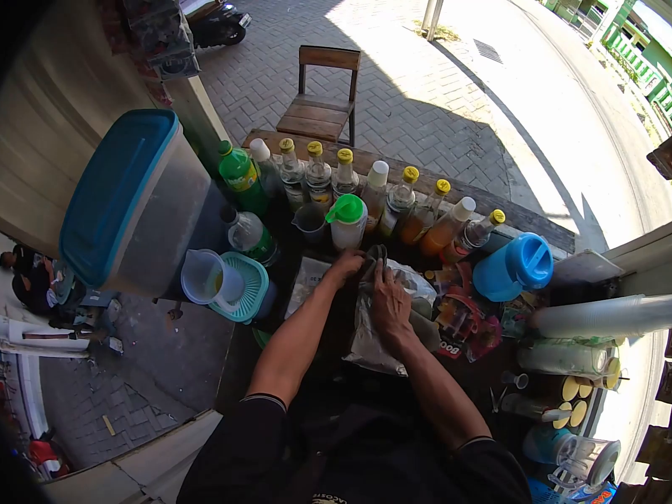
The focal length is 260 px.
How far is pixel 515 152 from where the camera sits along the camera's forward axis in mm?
1817

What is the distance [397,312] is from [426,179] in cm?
35.1

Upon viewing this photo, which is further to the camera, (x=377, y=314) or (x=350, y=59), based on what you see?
(x=350, y=59)

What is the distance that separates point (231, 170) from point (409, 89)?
7.346ft

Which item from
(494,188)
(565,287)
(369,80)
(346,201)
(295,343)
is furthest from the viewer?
(369,80)

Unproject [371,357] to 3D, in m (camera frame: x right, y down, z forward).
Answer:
(0.078, 0.242, 0.559)

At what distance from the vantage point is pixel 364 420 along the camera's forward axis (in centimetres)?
35.7

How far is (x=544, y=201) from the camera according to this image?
1659 mm

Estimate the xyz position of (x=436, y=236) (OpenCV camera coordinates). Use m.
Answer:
(0.240, -0.037, 0.586)

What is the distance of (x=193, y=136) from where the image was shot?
571 mm

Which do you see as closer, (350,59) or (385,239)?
(385,239)

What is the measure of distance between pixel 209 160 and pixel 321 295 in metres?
0.488

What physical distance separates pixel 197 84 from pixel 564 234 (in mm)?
1045

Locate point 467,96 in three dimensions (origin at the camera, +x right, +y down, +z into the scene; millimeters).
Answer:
(1264, -1575, 2000)

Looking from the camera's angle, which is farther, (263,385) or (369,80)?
(369,80)

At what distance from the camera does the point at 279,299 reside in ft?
2.141

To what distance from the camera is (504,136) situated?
1.885 metres

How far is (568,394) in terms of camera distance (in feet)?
1.337

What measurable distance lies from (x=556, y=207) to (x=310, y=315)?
2.340 m

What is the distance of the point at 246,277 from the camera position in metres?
0.519

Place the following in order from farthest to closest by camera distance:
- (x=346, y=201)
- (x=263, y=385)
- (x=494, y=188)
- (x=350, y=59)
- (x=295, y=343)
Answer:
1. (x=494, y=188)
2. (x=350, y=59)
3. (x=346, y=201)
4. (x=295, y=343)
5. (x=263, y=385)

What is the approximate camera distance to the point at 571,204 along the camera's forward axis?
5.367ft

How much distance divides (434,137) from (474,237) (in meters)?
1.713
